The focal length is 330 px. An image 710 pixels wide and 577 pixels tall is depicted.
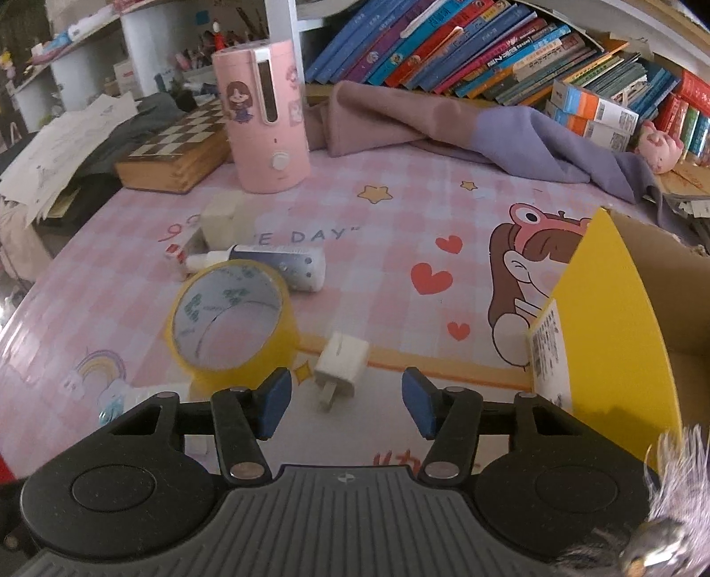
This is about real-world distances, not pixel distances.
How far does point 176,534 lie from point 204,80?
31.96 inches

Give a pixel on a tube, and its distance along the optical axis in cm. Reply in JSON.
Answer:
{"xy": [275, 266], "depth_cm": 23.9}

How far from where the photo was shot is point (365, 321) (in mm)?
238

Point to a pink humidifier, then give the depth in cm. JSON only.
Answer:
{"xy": [262, 116], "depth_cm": 27.6}

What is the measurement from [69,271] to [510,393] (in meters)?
0.47

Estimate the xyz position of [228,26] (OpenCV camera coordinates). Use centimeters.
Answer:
(-28.3, -66.6, 58.3)

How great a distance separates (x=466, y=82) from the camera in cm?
42.8

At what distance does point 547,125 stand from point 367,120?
25.1cm

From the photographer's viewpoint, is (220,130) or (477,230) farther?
(220,130)

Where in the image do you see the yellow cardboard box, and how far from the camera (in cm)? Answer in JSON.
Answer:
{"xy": [613, 311], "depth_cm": 11.4}

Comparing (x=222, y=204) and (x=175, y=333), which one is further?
(x=222, y=204)

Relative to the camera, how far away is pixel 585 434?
0.198 feet

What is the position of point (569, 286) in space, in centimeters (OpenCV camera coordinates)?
(13.2, -0.5, 16.1)

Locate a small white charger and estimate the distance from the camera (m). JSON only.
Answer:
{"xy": [340, 364], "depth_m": 0.188}

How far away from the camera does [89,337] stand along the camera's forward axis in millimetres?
239

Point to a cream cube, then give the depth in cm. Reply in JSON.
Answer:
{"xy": [222, 218], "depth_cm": 24.7}

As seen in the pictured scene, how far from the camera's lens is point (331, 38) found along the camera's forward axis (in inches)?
18.19

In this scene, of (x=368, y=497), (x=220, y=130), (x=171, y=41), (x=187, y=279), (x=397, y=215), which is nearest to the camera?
(x=368, y=497)

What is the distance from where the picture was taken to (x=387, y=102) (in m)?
0.38

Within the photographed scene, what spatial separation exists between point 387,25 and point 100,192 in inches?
20.60

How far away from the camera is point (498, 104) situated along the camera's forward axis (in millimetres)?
448

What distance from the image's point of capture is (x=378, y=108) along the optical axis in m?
0.38
